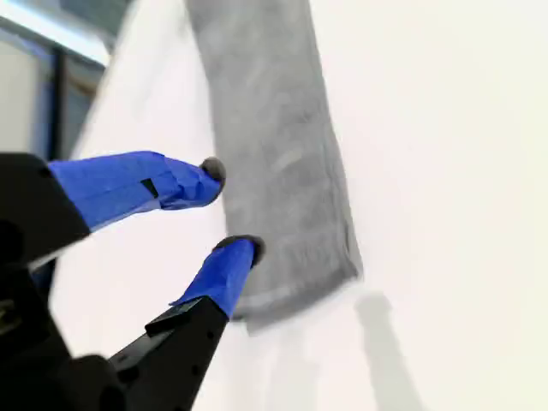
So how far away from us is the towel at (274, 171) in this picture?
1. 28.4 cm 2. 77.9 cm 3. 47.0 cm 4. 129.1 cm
1
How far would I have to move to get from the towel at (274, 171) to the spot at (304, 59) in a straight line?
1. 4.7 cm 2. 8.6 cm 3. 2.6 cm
2
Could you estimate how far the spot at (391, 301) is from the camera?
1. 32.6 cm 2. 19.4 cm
2
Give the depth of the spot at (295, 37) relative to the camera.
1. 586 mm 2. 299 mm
2
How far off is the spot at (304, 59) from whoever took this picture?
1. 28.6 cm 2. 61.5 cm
1
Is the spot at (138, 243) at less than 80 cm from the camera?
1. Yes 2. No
1
